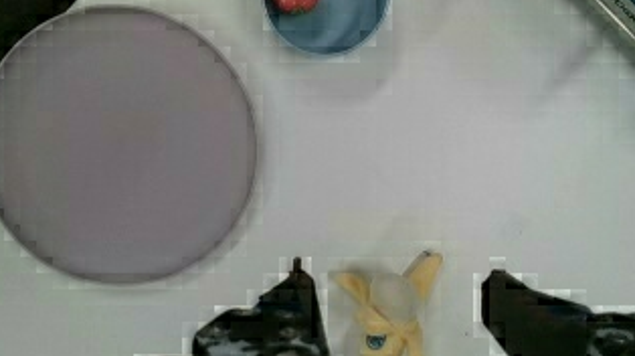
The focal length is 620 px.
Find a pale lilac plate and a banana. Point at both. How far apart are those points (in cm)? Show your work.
Pale lilac plate: at (118, 140), depth ≈ 56.9 cm
Banana: at (389, 324), depth ≈ 57.1 cm
Offset across the image ≈ 29.9 cm
Depth offset = 57.1 − 56.9 = 0.2 cm
Straight-line distance = √(offset across the image² + depth offset²) = √(29.9² + 0.2²) = 29.9 cm
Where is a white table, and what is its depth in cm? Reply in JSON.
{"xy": [490, 152], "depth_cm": 58.1}
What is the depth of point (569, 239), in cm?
58.2
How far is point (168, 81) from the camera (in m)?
0.567
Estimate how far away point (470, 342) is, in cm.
57.8
